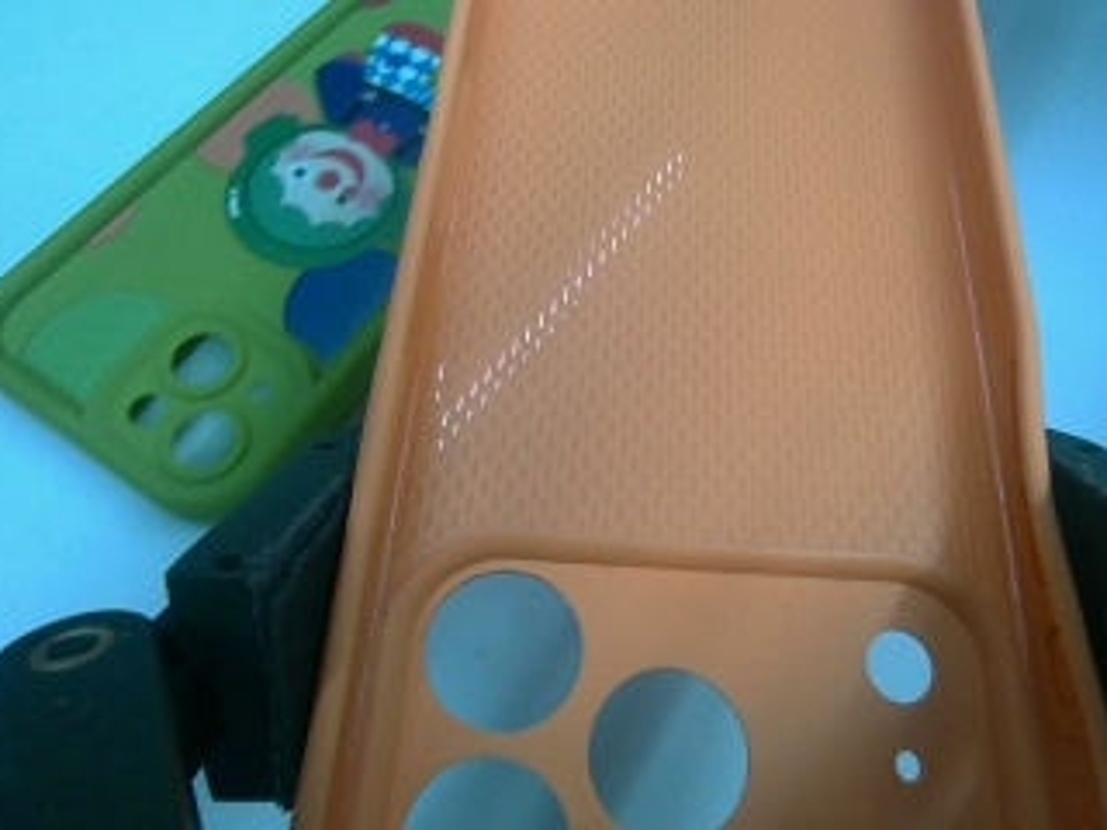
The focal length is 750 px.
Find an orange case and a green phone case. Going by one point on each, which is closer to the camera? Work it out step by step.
Orange case: at (703, 423), depth ≈ 9.0 cm
Green phone case: at (181, 326), depth ≈ 16.0 cm
Compare the depths: 9.0 < 16.0
Answer: orange case
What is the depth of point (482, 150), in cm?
10.4
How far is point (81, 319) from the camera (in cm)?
16.0
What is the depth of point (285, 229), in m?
0.171
